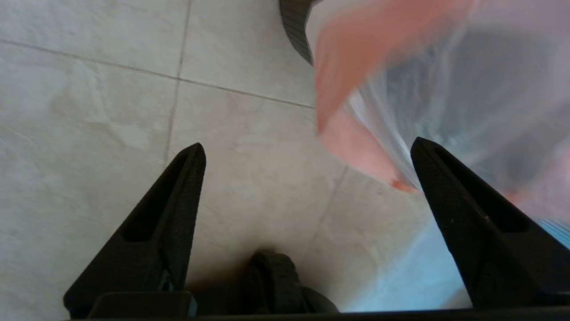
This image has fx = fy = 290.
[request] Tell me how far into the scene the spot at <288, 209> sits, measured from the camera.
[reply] Roughly 0.539 metres.
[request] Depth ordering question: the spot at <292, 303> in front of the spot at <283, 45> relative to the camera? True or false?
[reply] false
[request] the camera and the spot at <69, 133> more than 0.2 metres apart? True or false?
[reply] true
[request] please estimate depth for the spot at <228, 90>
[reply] The depth is 0.399 metres.
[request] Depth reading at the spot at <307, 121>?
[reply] The spot at <307, 121> sits about 0.455 metres away.
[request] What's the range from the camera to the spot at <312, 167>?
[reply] I'd estimate 0.503 metres.
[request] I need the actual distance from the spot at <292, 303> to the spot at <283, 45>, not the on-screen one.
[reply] 0.400 metres or so.
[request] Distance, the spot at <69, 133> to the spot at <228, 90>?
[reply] Approximately 0.207 metres.
